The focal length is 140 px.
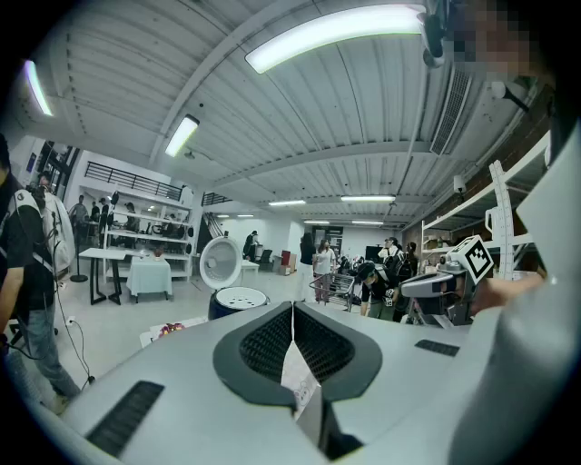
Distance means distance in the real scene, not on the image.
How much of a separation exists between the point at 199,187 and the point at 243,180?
1.389m

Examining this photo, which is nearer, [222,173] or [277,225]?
[222,173]

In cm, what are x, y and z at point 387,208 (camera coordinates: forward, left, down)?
(404.5, -330.3, -93.2)

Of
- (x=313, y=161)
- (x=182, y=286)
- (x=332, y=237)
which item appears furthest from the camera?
(x=332, y=237)

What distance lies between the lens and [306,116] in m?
1.479

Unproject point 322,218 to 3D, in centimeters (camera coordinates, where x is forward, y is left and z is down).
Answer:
(512.6, -126.6, -66.6)

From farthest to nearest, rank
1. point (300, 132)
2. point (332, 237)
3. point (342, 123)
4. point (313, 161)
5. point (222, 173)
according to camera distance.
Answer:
point (332, 237) → point (222, 173) → point (313, 161) → point (300, 132) → point (342, 123)

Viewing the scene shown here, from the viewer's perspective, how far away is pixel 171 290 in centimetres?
185.6

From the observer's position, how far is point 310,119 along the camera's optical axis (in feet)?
4.965

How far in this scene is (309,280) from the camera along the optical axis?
292.8cm

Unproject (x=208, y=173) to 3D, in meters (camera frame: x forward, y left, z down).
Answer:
(3.338, 2.265, -1.737)

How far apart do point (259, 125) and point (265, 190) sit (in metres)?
2.319

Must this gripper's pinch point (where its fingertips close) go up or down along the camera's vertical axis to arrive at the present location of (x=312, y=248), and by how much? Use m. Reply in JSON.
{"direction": "down", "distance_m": 0.216}

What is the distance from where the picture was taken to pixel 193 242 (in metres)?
3.066

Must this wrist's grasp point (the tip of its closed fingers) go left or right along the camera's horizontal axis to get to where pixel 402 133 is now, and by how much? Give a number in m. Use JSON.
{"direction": "right", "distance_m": 1.551}

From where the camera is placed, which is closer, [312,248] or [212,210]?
[312,248]

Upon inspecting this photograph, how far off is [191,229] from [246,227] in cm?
232.1

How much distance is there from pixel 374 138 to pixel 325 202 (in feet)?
8.618

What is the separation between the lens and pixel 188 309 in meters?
1.801

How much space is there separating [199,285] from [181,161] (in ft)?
10.031

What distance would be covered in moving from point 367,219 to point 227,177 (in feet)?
16.016

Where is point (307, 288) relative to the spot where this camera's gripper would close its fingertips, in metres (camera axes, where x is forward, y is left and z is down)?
(2.828, -0.389, 1.116)

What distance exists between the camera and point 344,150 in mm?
1901

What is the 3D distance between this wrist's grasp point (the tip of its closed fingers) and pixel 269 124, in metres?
2.315

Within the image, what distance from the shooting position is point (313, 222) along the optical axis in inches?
203.44

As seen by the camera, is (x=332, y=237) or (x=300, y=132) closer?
(x=300, y=132)

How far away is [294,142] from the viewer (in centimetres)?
202.8
